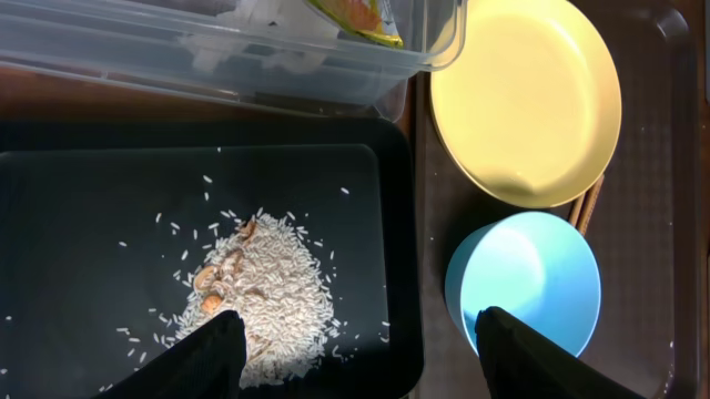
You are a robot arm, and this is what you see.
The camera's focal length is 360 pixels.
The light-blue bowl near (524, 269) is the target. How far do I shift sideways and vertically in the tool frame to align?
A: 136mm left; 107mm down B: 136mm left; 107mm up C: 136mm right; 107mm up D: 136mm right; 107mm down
D
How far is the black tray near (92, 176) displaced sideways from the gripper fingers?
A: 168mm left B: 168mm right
A
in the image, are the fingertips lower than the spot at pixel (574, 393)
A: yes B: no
B
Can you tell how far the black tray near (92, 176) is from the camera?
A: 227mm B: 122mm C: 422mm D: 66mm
A
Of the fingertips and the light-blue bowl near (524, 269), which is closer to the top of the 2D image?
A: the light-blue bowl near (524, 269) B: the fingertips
A
